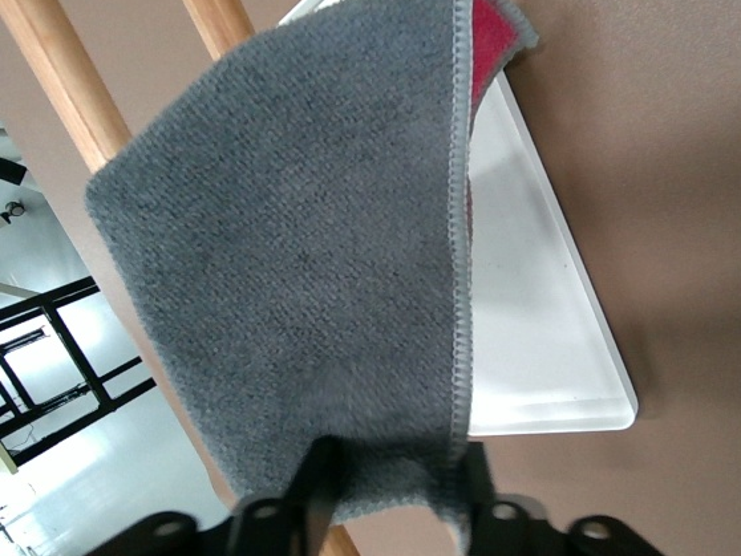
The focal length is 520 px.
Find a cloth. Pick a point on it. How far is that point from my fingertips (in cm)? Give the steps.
Where the fingertips would meet: at (396, 469), depth ~ 16.4 cm
Cloth: at (294, 256), depth ~ 14.2 cm
Ahead = object depth - fingertip depth = 14.2 - 16.4 = -2.2 cm
Right of the fingertips ~ -2.7 cm
Down from the fingertips ~ -6.7 cm
Straight-line distance = sqrt(ahead**2 + right**2 + down**2) = sqrt((-2.2)**2 + (-2.7)**2 + (-6.7)**2) = 7.6 cm
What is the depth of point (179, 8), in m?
0.294
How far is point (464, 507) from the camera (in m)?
0.132
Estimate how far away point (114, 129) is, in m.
0.152
